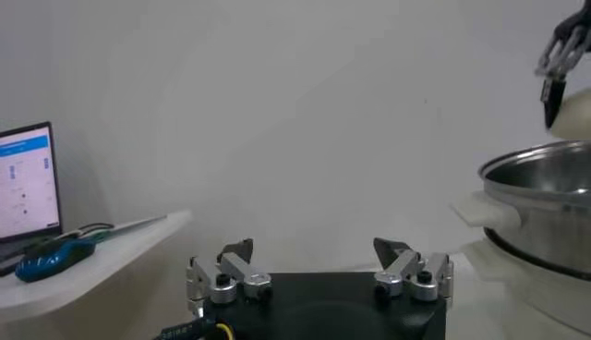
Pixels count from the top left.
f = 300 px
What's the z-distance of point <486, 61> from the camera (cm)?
57.7 cm
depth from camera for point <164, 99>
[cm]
66.2 cm
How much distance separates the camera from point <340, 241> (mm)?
664 mm
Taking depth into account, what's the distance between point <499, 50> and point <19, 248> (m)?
0.997 m
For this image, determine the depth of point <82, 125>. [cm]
69.3 cm
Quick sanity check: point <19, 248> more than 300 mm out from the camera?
yes
